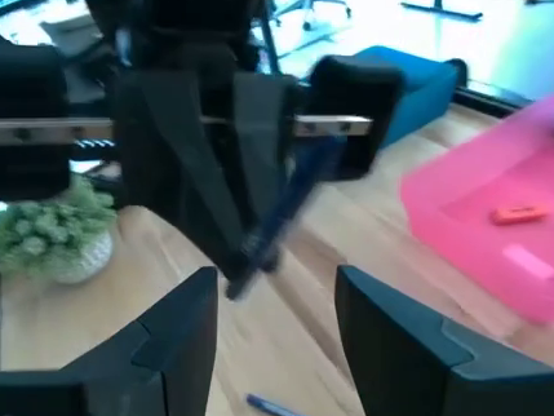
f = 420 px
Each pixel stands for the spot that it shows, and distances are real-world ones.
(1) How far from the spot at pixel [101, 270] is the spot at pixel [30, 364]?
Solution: They're about 14.3 cm apart.
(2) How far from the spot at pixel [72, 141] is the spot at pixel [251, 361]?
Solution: They're about 30.8 cm apart.
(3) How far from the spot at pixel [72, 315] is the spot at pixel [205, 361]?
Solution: They're about 48.8 cm apart.
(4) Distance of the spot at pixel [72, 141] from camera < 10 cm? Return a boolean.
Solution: false
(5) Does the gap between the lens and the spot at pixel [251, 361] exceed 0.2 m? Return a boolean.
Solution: true
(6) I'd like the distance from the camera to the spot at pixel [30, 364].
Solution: The depth is 45.4 cm.
